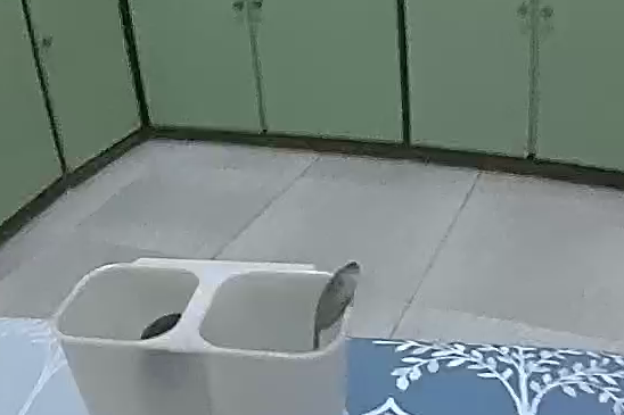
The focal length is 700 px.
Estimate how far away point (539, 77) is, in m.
1.661
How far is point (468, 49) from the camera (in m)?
1.724
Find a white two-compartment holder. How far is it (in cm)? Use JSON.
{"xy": [237, 362], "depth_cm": 32.5}
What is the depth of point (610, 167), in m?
1.686
